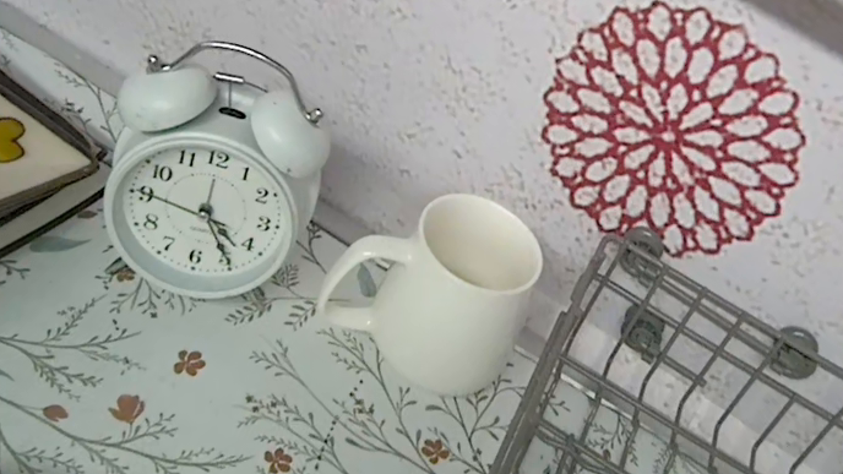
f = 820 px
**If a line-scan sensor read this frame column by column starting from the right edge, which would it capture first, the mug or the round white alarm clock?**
the mug

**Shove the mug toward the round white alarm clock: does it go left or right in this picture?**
left

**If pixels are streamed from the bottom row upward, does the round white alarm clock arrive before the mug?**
no

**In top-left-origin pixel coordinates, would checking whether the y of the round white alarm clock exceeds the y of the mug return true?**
no

